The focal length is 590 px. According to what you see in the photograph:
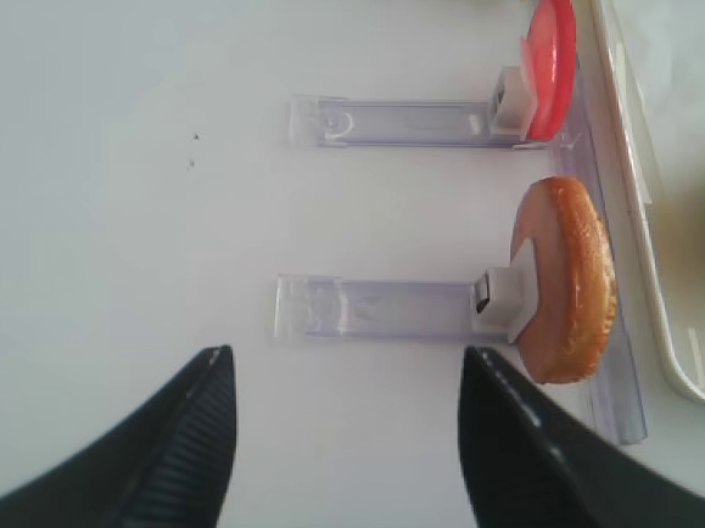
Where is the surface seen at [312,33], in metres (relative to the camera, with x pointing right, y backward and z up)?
(-0.028, -0.414, 0.163)

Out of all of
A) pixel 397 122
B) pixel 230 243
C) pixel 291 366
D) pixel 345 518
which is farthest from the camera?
pixel 397 122

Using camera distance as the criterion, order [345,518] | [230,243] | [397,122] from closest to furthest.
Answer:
1. [345,518]
2. [230,243]
3. [397,122]

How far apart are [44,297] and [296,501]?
7.06 inches

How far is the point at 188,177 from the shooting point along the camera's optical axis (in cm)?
36.7

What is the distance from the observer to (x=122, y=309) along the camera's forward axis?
33.3cm

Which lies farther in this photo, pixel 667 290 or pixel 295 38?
pixel 295 38

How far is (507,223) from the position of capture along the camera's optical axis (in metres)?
0.35

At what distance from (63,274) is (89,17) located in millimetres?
200

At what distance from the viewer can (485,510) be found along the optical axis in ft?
0.34

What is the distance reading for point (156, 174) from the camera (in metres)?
0.37

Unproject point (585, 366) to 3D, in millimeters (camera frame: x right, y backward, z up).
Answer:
(96, -252, -42)

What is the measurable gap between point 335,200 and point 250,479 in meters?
0.16

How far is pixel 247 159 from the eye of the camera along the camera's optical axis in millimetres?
372

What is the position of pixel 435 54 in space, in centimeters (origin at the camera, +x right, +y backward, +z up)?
(5.7, -40.5, 14.4)

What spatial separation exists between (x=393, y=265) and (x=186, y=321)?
0.12 metres

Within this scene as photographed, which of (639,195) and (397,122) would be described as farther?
(397,122)

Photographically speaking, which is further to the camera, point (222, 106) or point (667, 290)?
point (222, 106)

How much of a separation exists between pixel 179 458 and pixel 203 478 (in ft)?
0.05

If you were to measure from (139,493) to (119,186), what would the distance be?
326 millimetres

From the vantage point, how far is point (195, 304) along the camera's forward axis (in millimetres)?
334

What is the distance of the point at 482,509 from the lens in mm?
106

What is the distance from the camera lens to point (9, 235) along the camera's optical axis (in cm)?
35.2
